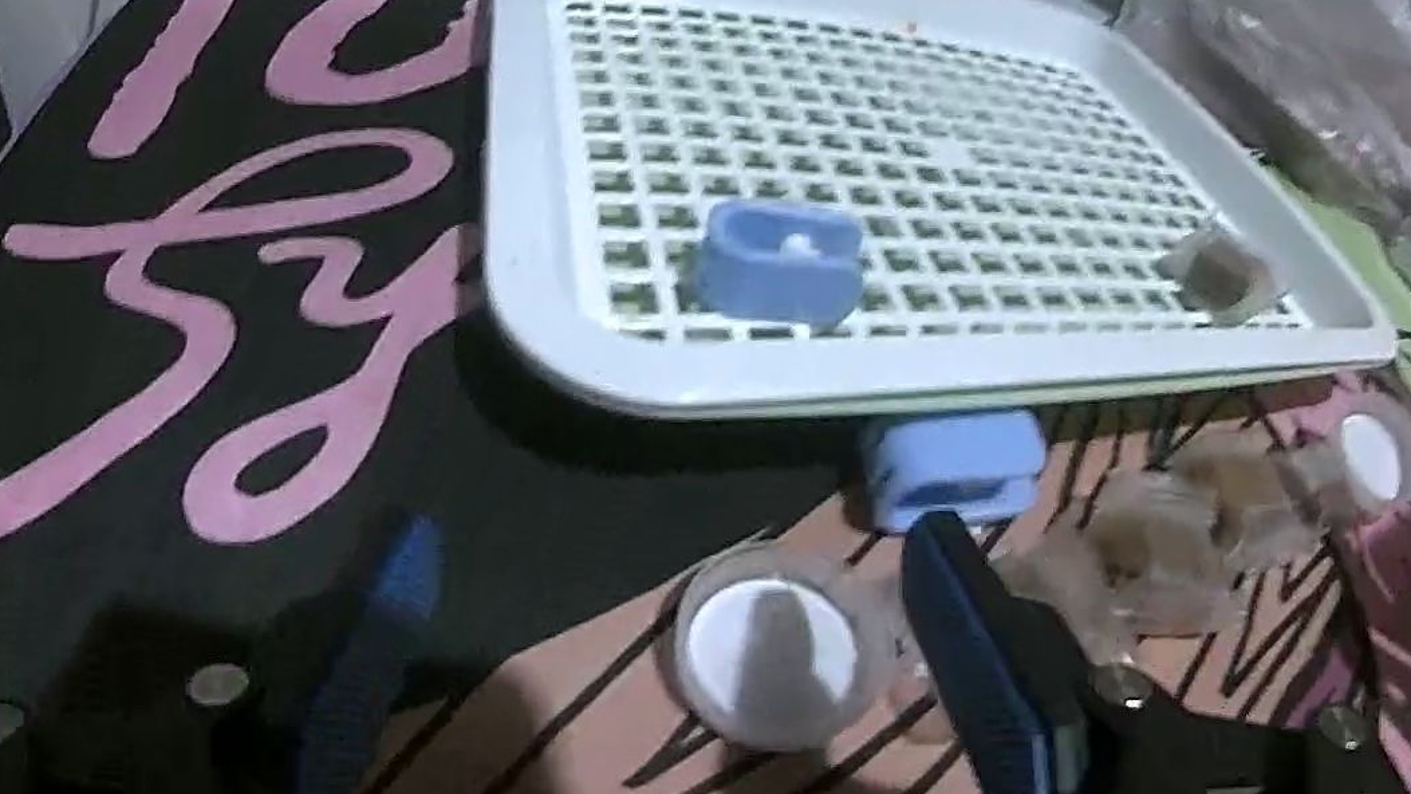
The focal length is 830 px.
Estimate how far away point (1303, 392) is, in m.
0.24
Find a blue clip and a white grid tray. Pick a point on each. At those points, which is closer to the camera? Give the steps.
Blue clip: at (773, 259), depth ≈ 18.7 cm
White grid tray: at (1019, 168), depth ≈ 28.7 cm
Depths: 18.7 < 28.7
Answer: blue clip
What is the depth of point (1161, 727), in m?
0.06
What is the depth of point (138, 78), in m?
0.25
